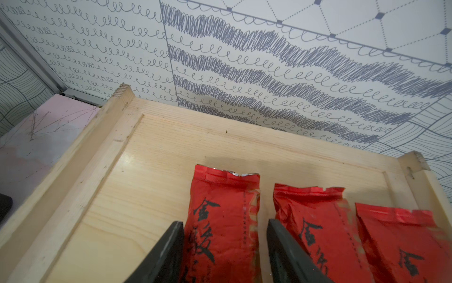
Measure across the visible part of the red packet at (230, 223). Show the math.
Actual size ≈ 4.2 cm
Edge pixels: (185, 223), (257, 223)
Size in pixels = 257 - 185 = 72 px
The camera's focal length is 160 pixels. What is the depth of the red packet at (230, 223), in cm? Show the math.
Depth = focal length × actual size / size in pixels = 160 × 4.2 / 72 = 9.3 cm
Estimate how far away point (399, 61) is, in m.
0.20
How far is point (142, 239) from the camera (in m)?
0.11
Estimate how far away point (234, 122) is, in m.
0.17
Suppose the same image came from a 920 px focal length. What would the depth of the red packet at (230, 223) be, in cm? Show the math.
Depth = focal length × actual size / size in pixels = 920 × 4.2 / 72 = 53.7 cm
